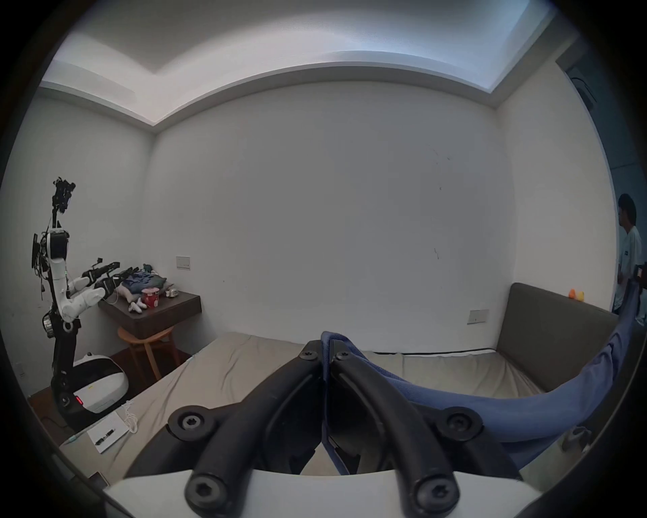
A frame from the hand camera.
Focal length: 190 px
- Between the surface at [163, 244] and the surface at [460, 368], what's the distance? Tell me briefly.
- Just about 240 cm.
- Between the surface at [417, 232] and the surface at [196, 153], what's the distance? Tell me briefly.
- Just about 172 cm.
- Between the surface at [222, 262] and the surface at [483, 303], what's the distance? Tell me briefly.
- Just about 179 cm.
- From where the camera is, is the surface at [196, 153] the more distant one compared to the surface at [460, 368]? (Y/N)
- Y
- Camera distance of the surface at [235, 227]? Tell me briefly.
- 117 cm from the camera.
